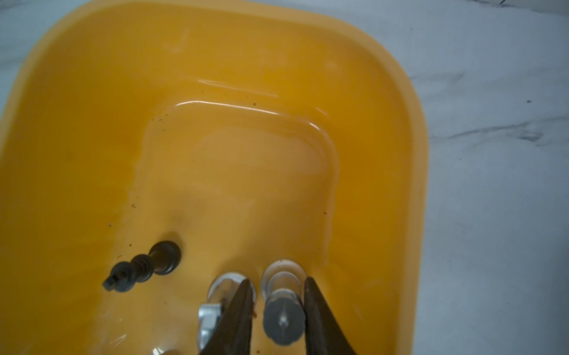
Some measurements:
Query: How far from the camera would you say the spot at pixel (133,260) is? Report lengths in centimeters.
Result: 10.9
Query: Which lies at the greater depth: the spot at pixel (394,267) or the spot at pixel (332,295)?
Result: spot at pixel (332,295)
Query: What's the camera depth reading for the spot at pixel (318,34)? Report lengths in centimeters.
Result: 8.5
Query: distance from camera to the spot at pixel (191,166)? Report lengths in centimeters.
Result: 13.9
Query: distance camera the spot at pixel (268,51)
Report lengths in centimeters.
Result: 9.8
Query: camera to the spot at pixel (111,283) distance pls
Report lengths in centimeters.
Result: 9.6
